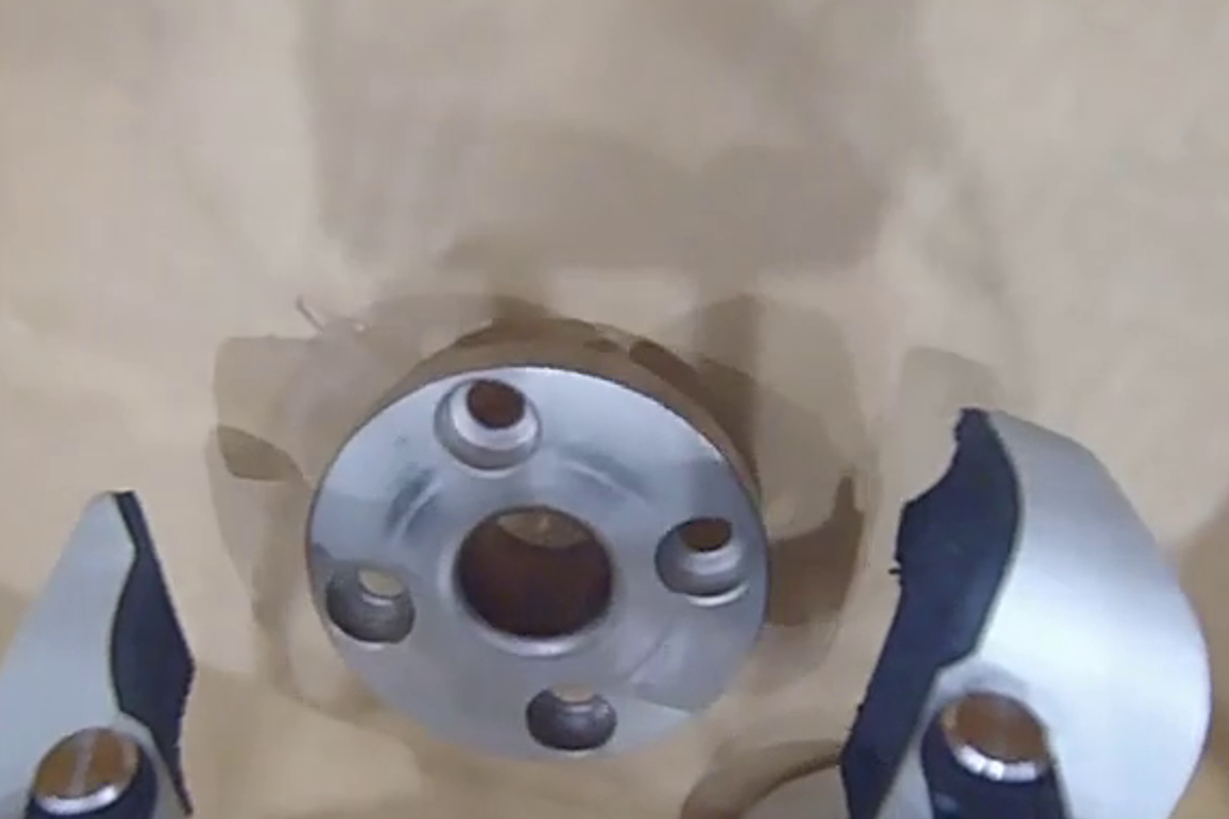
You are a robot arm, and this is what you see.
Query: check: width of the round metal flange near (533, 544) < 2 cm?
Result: Nope
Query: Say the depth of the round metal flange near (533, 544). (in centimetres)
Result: About 12.9 cm
